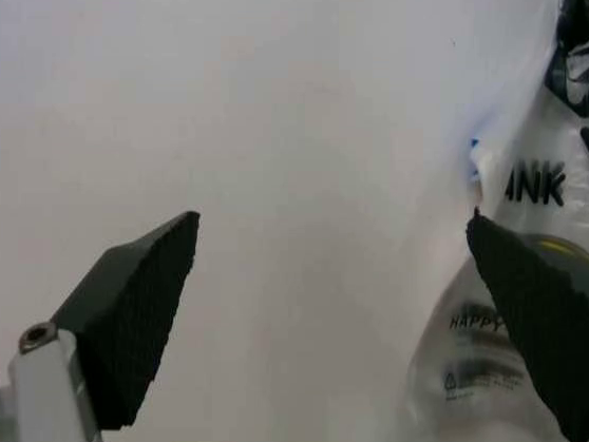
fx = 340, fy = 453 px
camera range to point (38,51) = 0.410 m
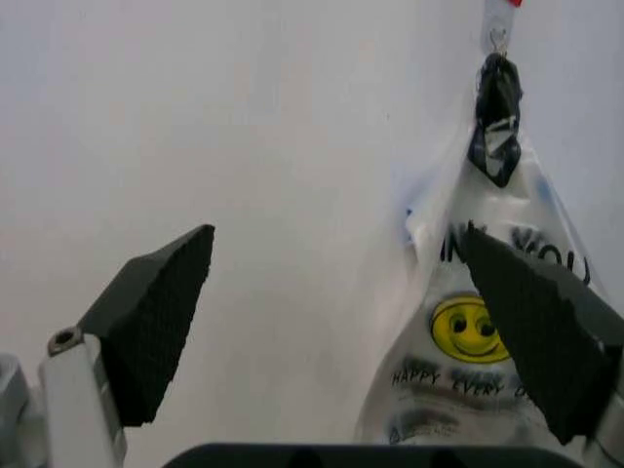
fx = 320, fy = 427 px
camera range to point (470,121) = 0.392 m
